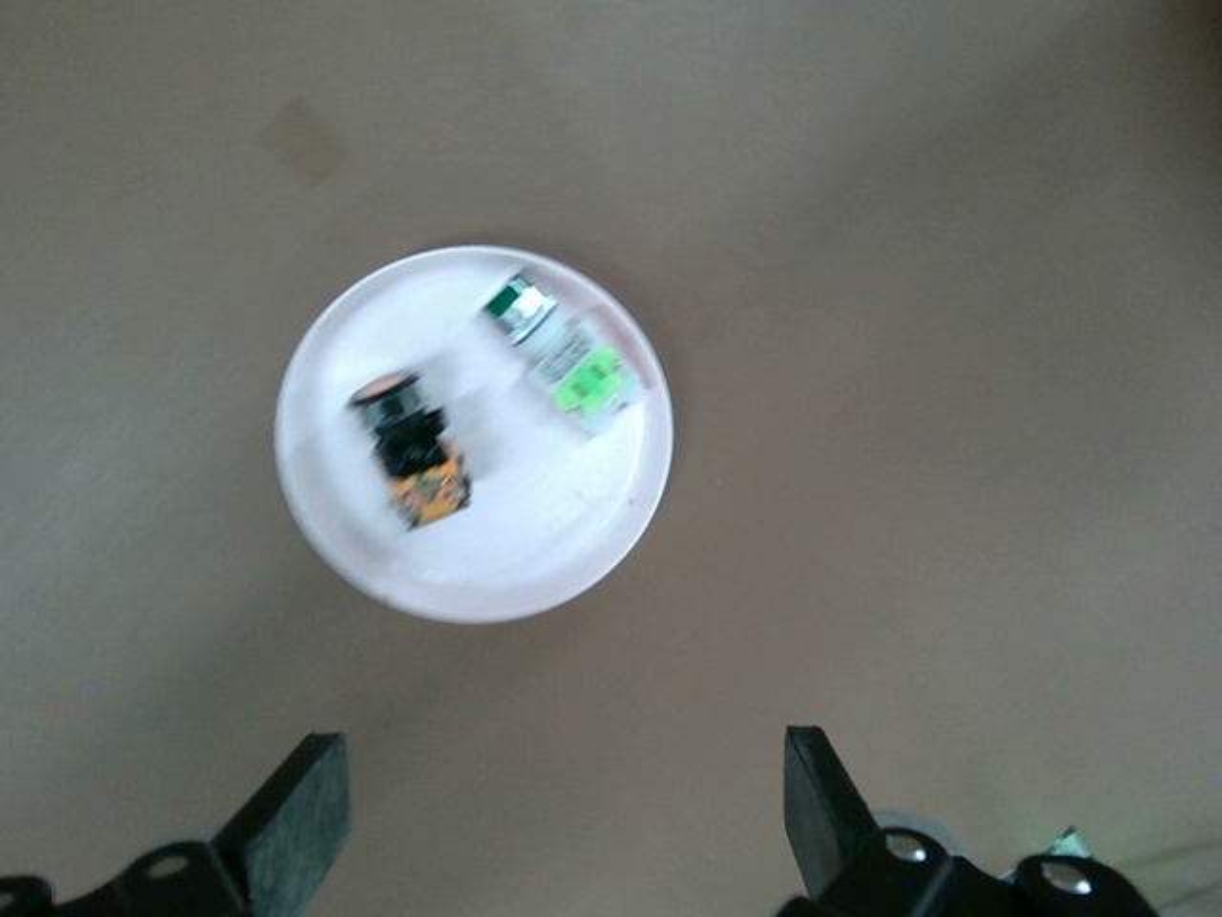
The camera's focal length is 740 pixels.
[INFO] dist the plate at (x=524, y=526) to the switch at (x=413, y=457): 7.5 cm
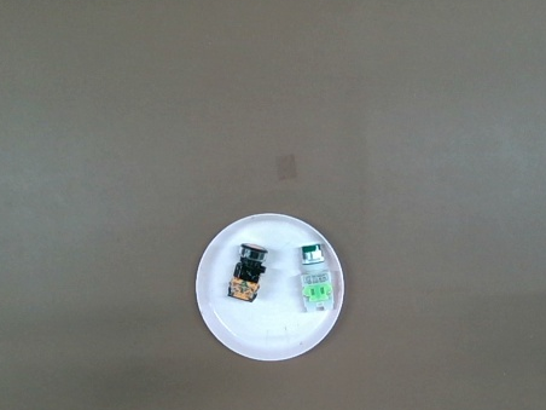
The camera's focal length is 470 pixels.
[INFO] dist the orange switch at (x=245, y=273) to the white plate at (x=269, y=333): 8.7 cm
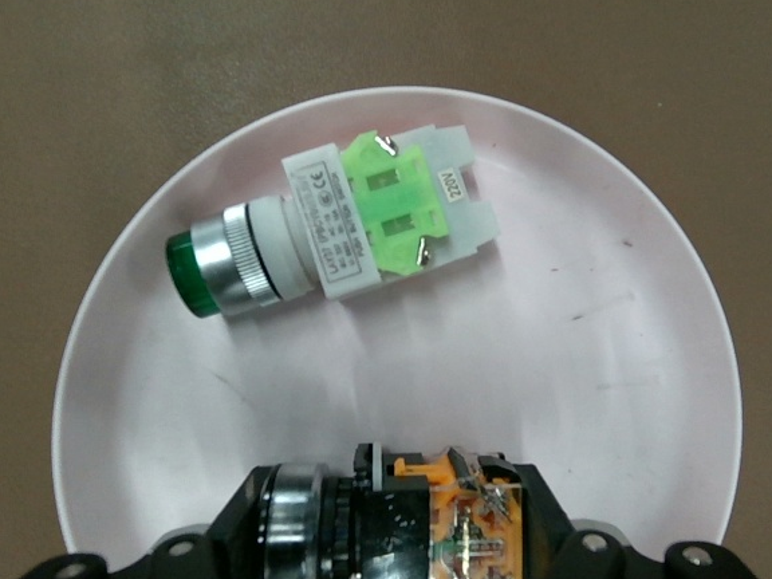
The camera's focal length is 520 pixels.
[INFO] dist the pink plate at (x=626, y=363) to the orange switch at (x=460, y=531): 7.5 cm
